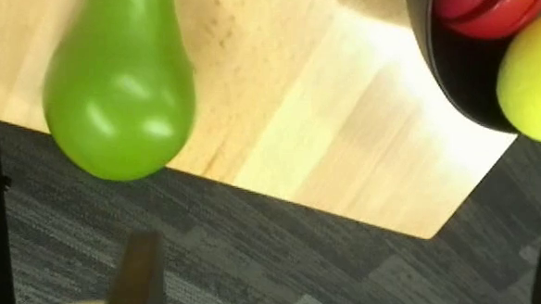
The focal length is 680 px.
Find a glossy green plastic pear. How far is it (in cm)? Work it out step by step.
Location: (118, 91)
Edge pixels: (52, 58), (187, 58)
Apparent span = 187 - 52 = 135 px
Real span ≈ 5.3 cm
Depth = focal length * real span / apparent span = 680 * 5.3 / 135 = 26.7 cm
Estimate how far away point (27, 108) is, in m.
0.309
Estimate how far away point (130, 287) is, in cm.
13.0
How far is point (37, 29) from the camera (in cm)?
28.7
